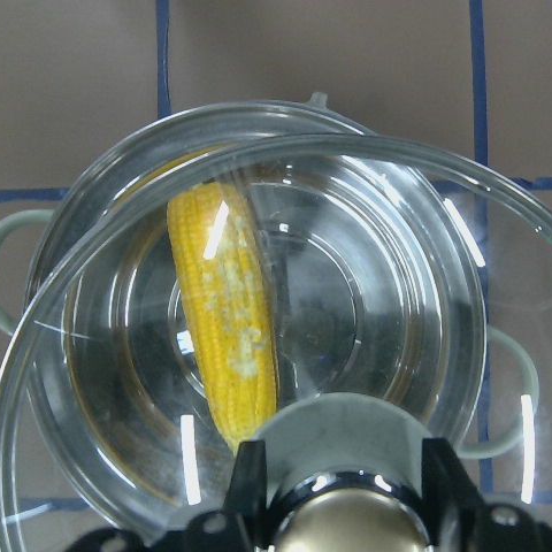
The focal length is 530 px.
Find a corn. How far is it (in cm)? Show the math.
Location: (225, 304)
Edge pixels: (187, 323), (269, 307)
Size in the image = sqrt((269 - 187)^2 + (323 - 307)^2) = 84 px
Actual size ≈ 5.0 cm
Distance = focal length * actual size / size in the image = 530 * 5.0 / 84 = 31.5 cm
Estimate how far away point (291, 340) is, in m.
0.334
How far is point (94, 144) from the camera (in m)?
0.409
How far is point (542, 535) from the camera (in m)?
0.106
